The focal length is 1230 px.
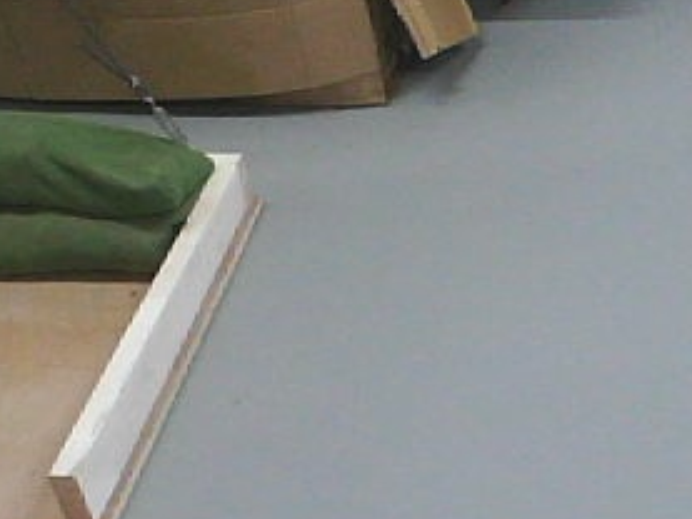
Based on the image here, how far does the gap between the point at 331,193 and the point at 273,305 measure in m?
0.288

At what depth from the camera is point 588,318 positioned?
158.0 cm

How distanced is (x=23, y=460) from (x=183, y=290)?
29.5 centimetres

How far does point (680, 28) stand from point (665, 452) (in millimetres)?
1093

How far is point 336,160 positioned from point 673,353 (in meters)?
0.709

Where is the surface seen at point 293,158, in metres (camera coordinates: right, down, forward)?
(-0.084, -0.163, 2.023)

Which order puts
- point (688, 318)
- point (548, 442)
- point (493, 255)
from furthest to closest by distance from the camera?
point (493, 255), point (688, 318), point (548, 442)

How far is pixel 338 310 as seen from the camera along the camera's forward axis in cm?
167.2

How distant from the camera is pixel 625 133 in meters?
1.945

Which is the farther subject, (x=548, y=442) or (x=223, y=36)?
(x=223, y=36)

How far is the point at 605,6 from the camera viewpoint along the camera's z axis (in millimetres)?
2336

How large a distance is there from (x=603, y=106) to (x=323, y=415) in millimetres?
824

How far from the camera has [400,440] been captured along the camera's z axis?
1.444m

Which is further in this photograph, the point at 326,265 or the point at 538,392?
the point at 326,265

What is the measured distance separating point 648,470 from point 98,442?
23.87 inches

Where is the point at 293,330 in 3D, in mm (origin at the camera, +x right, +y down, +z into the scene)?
(-69, 94, 1650)

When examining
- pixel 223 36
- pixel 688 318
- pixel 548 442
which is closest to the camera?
pixel 548 442

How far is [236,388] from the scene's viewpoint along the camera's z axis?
61.61 inches

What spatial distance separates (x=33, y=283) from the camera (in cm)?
178.3

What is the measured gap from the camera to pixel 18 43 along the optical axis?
217.9 centimetres

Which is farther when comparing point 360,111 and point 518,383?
point 360,111

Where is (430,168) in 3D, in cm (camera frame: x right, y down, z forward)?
(13.3, -14.3, 194.2)

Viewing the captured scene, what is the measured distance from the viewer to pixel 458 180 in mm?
1903
